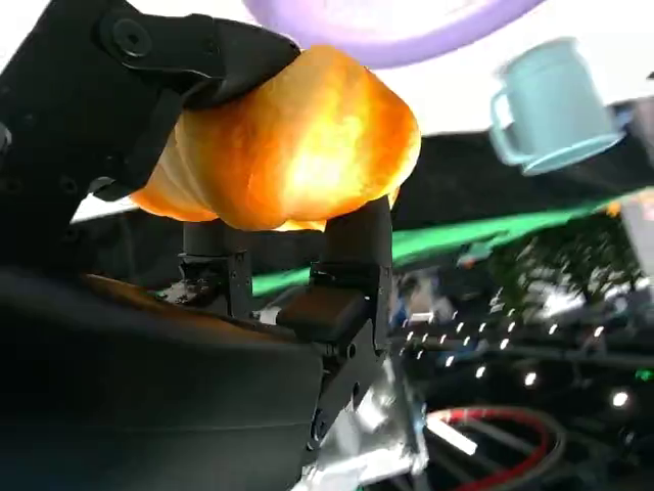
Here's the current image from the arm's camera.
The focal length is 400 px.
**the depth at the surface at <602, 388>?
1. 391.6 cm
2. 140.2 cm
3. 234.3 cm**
1

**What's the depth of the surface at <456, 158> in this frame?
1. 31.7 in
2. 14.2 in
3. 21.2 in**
1

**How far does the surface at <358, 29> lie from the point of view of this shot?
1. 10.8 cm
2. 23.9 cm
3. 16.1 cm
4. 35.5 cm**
2

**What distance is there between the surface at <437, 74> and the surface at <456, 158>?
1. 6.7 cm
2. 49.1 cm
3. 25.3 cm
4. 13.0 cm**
2

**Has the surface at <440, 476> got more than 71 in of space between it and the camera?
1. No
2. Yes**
2

